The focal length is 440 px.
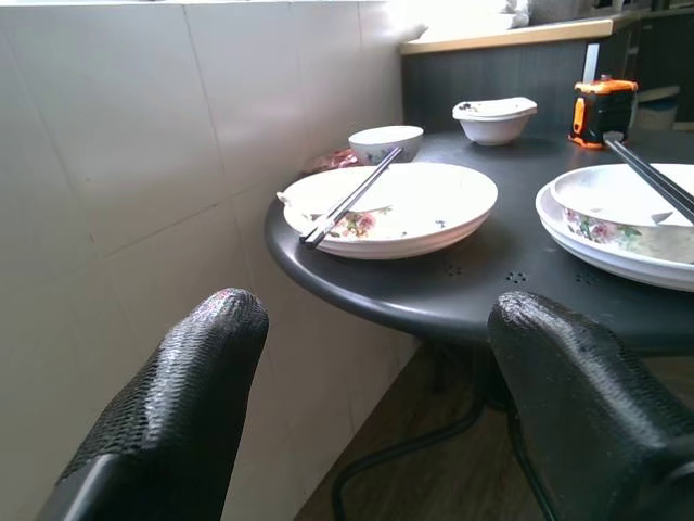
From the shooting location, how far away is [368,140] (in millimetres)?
625

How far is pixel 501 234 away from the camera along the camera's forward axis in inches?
16.33

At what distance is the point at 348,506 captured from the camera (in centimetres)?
85.0

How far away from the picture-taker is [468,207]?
445 mm

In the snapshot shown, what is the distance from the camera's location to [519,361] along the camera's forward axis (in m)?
0.088

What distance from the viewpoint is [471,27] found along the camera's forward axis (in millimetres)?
866

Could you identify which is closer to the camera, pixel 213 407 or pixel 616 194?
pixel 213 407

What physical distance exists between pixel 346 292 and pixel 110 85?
31.0cm

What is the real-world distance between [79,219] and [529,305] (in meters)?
0.450

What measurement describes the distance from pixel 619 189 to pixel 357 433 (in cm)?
78.7

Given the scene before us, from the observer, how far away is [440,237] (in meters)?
0.368

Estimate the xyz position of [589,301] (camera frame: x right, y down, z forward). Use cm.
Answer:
(16.7, 3.0, 30.7)

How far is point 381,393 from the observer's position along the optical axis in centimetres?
105.8

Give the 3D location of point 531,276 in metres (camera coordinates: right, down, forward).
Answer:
(0.143, 0.014, 0.348)

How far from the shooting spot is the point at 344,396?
0.918 metres

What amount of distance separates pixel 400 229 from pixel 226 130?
27.2 cm

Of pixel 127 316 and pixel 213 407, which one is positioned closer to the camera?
pixel 213 407

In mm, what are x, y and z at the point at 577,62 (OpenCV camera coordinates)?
(386, -334, 746)

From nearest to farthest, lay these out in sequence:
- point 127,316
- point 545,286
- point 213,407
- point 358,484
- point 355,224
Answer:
point 213,407 → point 545,286 → point 355,224 → point 127,316 → point 358,484

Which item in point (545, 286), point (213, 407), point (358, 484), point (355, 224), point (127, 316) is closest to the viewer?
point (213, 407)

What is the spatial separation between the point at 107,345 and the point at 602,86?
2.296 feet

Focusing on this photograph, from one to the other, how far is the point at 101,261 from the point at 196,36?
27.4 centimetres

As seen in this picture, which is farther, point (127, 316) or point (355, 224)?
point (127, 316)
